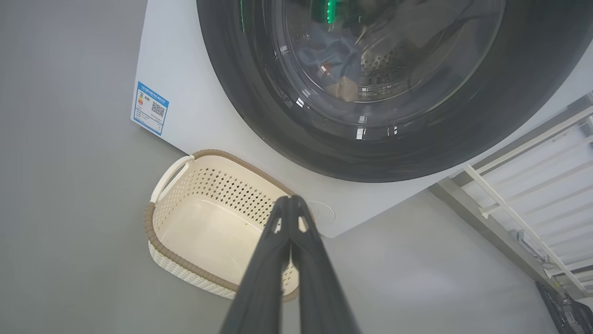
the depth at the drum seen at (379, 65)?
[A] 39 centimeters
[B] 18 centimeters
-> [A] 39 centimeters
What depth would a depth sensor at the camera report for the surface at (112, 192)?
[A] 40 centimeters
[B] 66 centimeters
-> [A] 40 centimeters
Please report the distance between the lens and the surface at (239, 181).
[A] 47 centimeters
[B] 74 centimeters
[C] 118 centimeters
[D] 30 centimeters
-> [A] 47 centimeters
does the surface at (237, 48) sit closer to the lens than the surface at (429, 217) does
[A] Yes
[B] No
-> [A] Yes
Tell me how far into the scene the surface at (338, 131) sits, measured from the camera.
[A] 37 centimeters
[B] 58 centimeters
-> [A] 37 centimeters
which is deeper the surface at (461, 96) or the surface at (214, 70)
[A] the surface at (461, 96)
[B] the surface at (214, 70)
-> [B] the surface at (214, 70)
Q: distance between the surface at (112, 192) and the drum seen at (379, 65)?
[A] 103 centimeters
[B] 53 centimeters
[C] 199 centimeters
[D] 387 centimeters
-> [B] 53 centimeters
